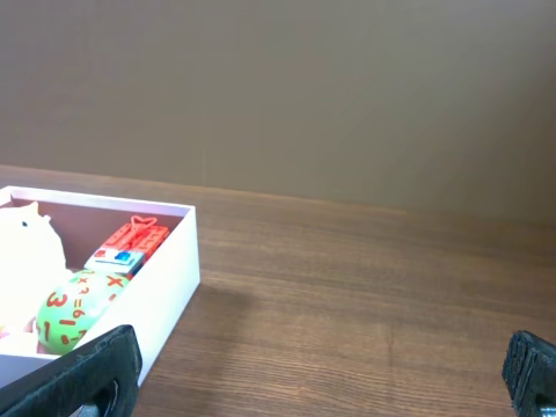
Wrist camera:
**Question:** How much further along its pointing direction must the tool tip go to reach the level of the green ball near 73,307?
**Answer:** 12.1 centimeters

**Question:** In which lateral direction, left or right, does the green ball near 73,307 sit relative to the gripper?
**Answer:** left

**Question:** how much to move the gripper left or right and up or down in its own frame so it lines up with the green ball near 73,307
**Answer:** left: 16.7 centimeters, down: 8.9 centimeters

